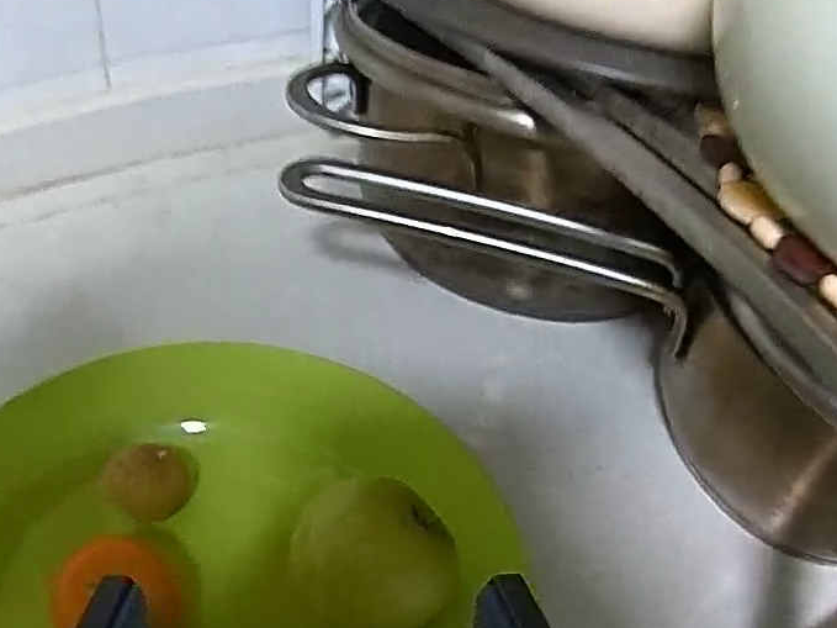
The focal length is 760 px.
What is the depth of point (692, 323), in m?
0.265
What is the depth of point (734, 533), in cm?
26.2
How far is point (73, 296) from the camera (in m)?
0.352
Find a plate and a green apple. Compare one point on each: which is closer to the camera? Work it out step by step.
Plate: pixel (275, 425), depth ~ 28.5 cm
Green apple: pixel (371, 559), depth ~ 20.7 cm
Compare the depths: 20.7 < 28.5
Closer: green apple
